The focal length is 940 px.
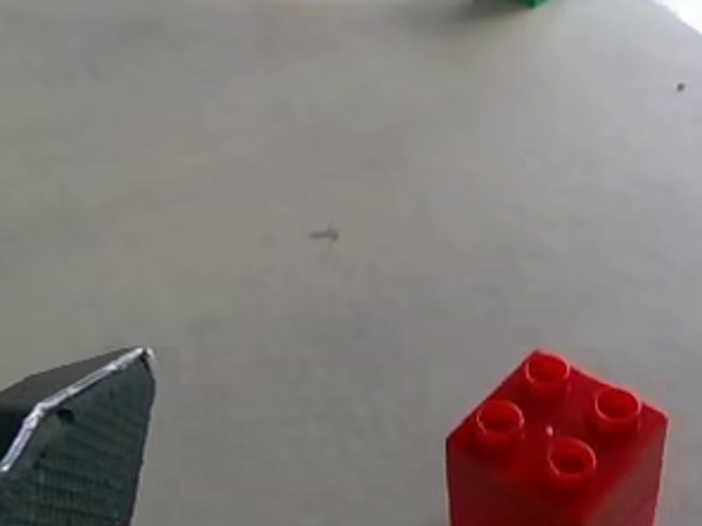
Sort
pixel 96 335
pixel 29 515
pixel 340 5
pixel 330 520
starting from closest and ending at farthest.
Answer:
pixel 29 515 → pixel 330 520 → pixel 96 335 → pixel 340 5

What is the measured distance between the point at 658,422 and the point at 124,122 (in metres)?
0.238

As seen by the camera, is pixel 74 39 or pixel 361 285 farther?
pixel 74 39

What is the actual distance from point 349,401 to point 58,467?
15.1 cm

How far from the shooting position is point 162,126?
13.25 inches

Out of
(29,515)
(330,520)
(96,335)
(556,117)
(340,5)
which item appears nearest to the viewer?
(29,515)

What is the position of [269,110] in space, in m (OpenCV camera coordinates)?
(-0.029, -0.054, 0.335)

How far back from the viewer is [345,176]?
29.8cm

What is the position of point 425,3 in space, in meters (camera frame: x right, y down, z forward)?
(0.031, -0.107, 0.386)

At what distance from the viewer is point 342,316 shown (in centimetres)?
25.0

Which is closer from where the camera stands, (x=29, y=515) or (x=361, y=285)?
(x=29, y=515)

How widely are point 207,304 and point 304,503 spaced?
0.075m

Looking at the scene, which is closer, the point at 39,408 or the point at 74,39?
the point at 39,408

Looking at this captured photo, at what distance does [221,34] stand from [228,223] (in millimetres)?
129

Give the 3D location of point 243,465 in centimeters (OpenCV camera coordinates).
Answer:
(-2.5, 4.7, 21.7)

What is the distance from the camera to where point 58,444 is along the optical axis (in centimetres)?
7.9

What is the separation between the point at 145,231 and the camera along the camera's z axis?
29.0 centimetres

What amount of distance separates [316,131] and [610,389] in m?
0.181

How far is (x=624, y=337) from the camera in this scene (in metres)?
0.231

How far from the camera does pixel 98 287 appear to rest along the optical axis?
27.3cm

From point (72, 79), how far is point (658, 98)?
0.222 metres

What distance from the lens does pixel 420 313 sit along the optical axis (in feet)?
0.810

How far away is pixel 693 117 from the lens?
0.300 m
